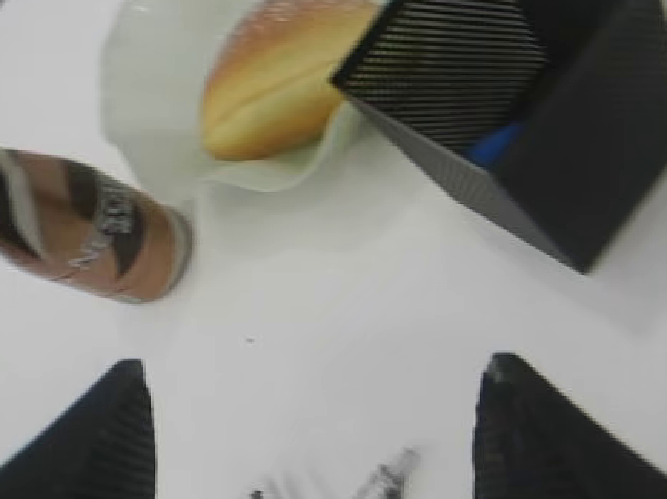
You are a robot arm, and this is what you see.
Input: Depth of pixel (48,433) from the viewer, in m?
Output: Approx. 0.09 m
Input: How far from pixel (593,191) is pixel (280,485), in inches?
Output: Approx. 7 in
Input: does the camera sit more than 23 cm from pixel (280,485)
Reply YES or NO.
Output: YES
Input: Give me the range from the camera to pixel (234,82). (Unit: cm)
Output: Approx. 34 cm
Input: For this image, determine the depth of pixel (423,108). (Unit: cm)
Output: Approx. 30 cm
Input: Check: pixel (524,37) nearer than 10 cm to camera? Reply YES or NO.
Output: NO
